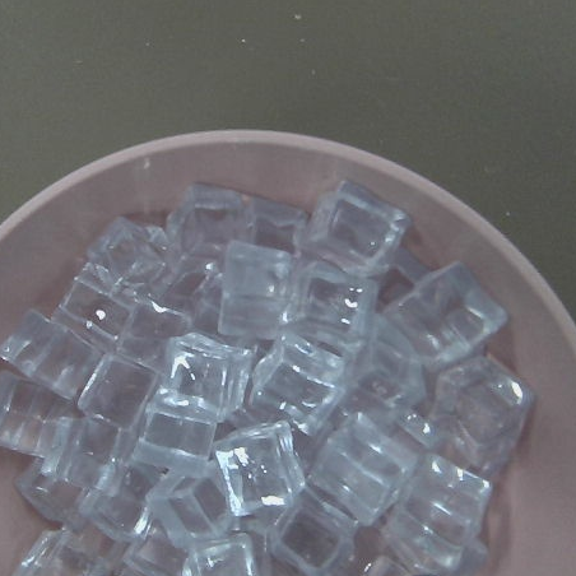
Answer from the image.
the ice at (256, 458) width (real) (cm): 2.6
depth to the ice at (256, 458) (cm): 19.4
